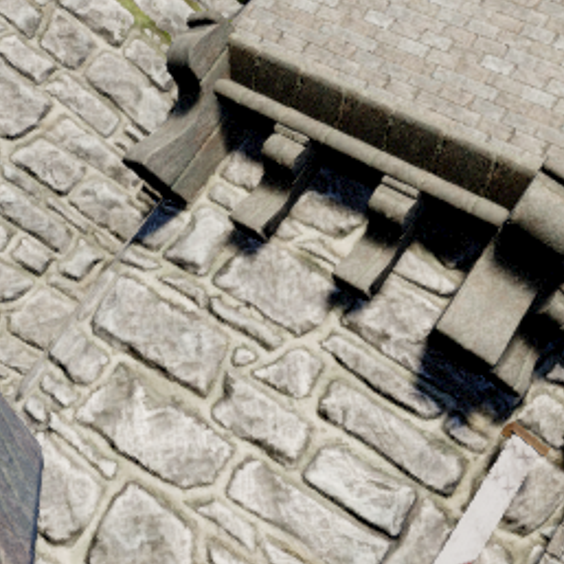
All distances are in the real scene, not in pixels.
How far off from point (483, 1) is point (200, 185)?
2766 millimetres

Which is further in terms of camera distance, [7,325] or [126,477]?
[7,325]

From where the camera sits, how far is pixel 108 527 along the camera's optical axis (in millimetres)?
5385

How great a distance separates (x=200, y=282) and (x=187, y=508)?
5.95ft

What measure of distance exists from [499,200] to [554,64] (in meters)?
1.09

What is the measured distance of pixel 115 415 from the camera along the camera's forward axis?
5.75 m

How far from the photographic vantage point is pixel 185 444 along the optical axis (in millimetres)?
5430

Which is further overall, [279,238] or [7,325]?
[7,325]

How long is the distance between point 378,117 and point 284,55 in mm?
1025

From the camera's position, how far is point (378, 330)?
522cm

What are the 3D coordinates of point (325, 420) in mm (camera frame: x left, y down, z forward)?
(-340, 1025, 5091)

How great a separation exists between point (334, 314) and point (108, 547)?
7.86 ft

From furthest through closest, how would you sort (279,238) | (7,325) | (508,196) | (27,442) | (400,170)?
(7,325)
(279,238)
(400,170)
(508,196)
(27,442)

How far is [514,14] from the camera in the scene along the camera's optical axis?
17.5 ft

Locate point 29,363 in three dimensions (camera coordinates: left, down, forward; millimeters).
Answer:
(2446, 851, 7487)

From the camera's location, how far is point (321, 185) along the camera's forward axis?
5.92 meters

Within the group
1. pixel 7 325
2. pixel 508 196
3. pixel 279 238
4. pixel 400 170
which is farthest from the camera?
pixel 7 325

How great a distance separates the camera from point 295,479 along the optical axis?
4998 millimetres

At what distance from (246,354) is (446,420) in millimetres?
1627

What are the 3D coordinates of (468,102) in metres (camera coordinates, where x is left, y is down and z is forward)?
(-1.40, -1.32, 5.16)

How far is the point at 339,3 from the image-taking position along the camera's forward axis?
19.6 feet

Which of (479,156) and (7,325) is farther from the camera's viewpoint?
(7,325)

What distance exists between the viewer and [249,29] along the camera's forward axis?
619cm
